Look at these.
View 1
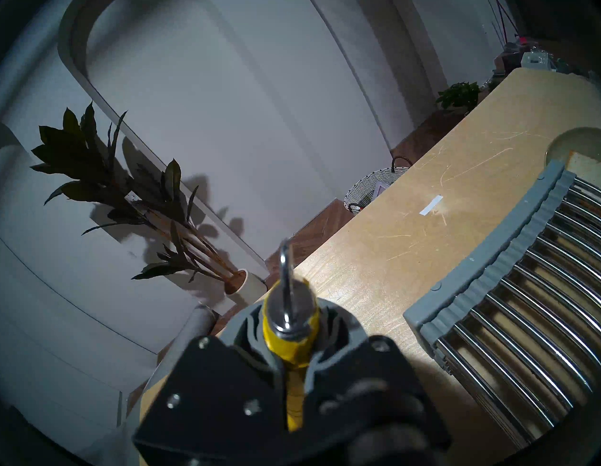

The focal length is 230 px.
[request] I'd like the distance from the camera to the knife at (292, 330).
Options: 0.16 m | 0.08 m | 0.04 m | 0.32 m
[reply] 0.08 m
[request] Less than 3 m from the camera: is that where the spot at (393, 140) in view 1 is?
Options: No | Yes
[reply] Yes
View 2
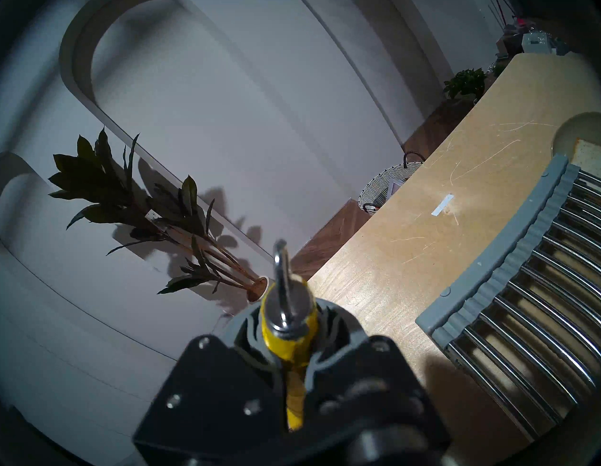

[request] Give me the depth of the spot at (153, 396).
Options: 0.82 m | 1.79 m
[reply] 1.79 m
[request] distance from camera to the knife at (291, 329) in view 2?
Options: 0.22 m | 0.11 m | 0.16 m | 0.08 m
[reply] 0.08 m
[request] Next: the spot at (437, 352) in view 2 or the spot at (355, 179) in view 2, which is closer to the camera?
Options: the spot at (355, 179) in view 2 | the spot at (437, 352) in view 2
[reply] the spot at (437, 352) in view 2
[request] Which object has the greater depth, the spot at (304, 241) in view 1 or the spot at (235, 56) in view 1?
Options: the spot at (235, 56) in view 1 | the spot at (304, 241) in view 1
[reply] the spot at (304, 241) in view 1
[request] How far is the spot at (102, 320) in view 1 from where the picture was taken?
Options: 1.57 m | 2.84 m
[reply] 1.57 m
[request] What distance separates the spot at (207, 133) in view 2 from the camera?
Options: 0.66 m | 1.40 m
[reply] 1.40 m
